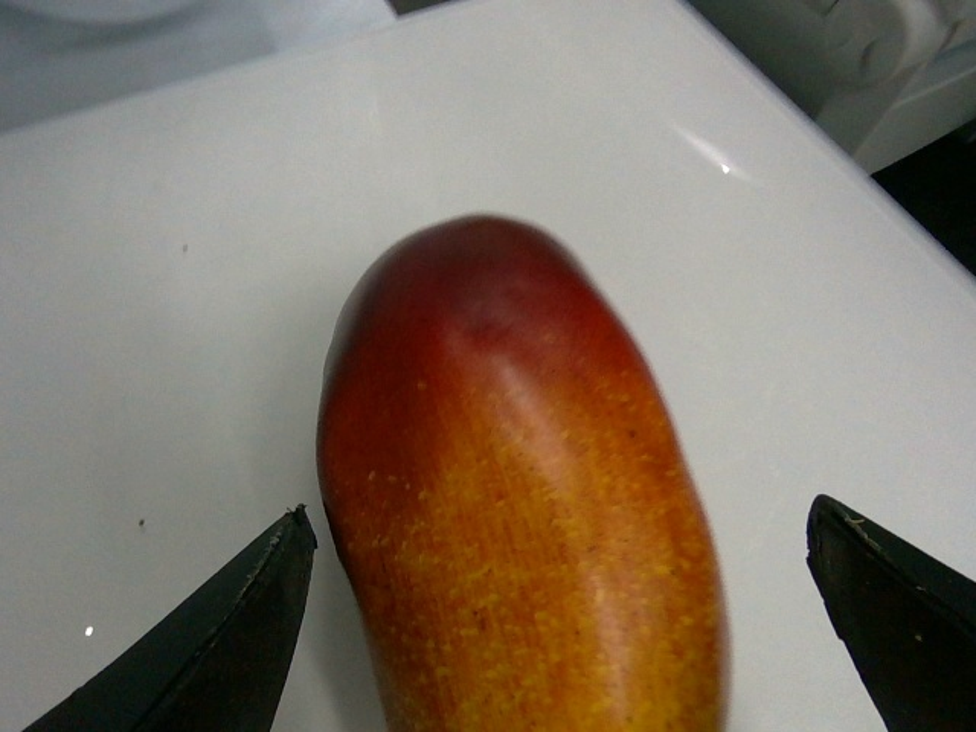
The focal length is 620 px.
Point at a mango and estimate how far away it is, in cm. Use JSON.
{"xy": [520, 505], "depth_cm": 8.0}
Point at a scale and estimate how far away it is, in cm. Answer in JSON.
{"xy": [168, 292], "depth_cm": 16.7}
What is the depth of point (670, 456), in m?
0.091
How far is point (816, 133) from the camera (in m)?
0.215
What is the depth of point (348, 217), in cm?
18.1
